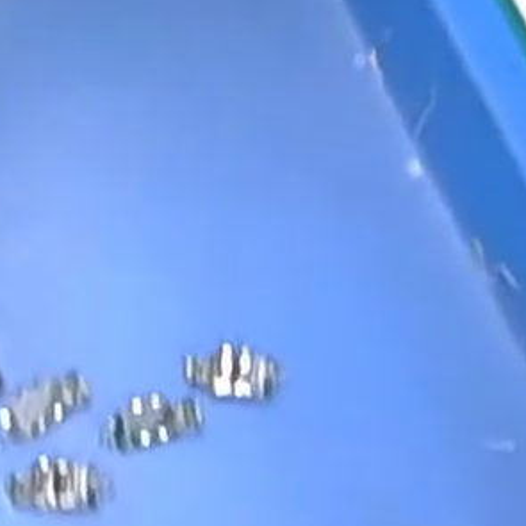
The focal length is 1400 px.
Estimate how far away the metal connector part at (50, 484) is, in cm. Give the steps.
Opposite edges: (5, 481), (108, 488)
Physical span ≈ 2.7 cm
Span in pixels = √((108 − 5)² + (488 − 481)²) = 103 px
Distance from the camera = focal length × physical span / span in pixels = 1400 × 2.7 / 103 = 36.7 cm
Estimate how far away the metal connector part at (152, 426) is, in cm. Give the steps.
Opposite edges: (103, 435), (202, 416)
Physical span ≈ 2.7 cm
Span in pixels = √((202 − 103)² + (435 − 416)²) = 101 px
Distance from the camera = focal length × physical span / span in pixels = 1400 × 2.7 / 101 = 37.4 cm
